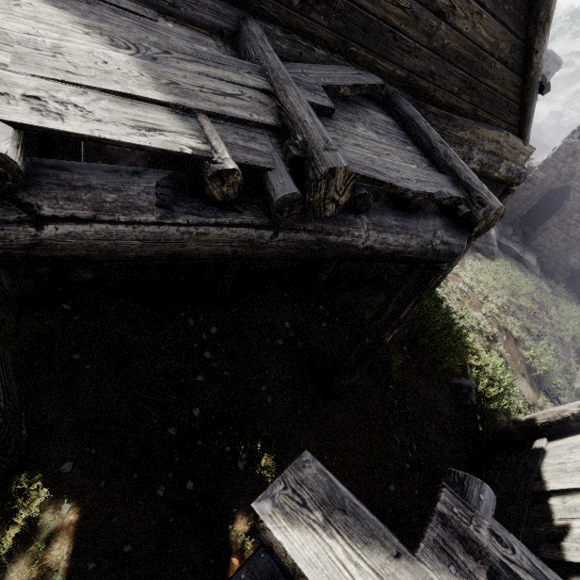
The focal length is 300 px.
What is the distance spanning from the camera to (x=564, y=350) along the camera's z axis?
41.1 feet

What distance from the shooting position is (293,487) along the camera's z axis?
174 cm

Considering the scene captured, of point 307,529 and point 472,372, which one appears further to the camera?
point 472,372

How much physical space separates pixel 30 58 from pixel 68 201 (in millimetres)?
845

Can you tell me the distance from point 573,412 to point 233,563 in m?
6.27

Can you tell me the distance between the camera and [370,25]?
3.57 m

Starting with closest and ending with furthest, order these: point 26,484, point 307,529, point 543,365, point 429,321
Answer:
point 307,529 < point 26,484 < point 429,321 < point 543,365

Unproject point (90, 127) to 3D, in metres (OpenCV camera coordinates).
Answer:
(-1.04, -0.85, 1.54)

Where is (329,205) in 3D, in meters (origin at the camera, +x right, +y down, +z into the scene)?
(0.30, -0.66, 2.34)

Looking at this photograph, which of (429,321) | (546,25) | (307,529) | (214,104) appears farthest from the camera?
(429,321)

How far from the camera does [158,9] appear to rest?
267 centimetres

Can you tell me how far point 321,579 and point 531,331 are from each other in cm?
1384

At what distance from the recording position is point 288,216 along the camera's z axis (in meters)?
2.13

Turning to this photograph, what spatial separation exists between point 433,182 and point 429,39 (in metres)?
2.32

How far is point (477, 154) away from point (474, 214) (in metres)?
3.37

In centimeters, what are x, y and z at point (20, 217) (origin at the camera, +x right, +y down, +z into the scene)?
(-134, -36, 147)

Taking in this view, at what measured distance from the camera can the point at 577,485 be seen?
14.8 ft

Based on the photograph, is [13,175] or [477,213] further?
[477,213]

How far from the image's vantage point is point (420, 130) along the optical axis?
3869 mm

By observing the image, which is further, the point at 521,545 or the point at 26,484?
the point at 26,484

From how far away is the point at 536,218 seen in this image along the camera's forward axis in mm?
24077

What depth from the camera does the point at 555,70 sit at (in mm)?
27924

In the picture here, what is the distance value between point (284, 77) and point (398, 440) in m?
6.39
